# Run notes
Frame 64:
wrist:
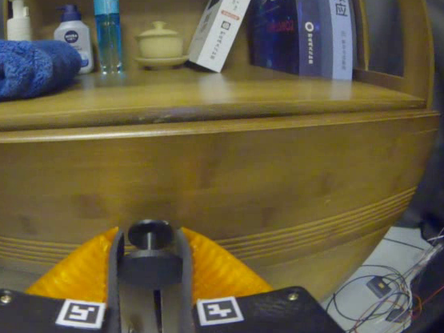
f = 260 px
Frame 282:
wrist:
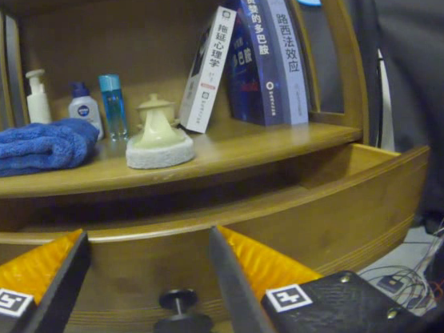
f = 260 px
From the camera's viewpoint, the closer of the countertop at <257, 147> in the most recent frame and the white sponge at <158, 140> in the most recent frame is the white sponge.
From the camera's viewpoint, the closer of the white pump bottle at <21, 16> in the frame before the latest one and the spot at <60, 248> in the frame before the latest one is the spot at <60, 248> in the frame before the latest one.
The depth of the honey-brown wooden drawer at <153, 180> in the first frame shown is 5.3 inches.
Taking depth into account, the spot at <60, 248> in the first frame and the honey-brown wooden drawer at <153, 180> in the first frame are 3.4 inches apart.
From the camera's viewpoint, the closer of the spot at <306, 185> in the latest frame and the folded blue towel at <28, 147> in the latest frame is the folded blue towel at <28, 147> in the latest frame.
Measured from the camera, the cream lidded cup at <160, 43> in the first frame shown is 12.9 inches away.
